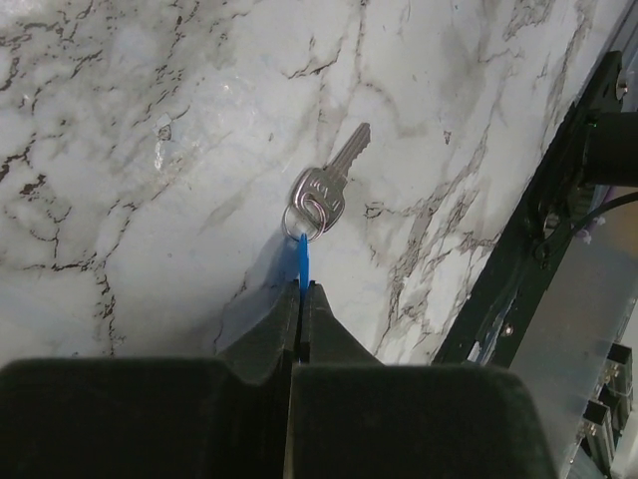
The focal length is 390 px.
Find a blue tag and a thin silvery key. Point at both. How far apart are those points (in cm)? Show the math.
Blue tag: at (302, 248), depth ≈ 15.6 cm
Thin silvery key: at (322, 185), depth ≈ 16.3 cm
Difference in the image plane ≈ 2.8 cm
Depth difference = 16.3 - 15.6 = 0.7 cm
Distance = √(difference in the image plane² + depth difference²) = √(2.8² + 0.7²) = 2.9 cm
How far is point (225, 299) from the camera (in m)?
0.143
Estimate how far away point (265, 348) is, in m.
0.085
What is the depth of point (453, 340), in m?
0.271
